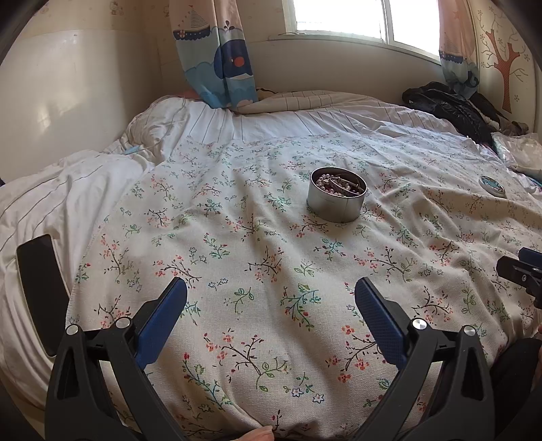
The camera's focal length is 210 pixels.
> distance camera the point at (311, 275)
8.9 inches
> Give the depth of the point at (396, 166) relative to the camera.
15.3 inches
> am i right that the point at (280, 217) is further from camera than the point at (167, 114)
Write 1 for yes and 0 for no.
0
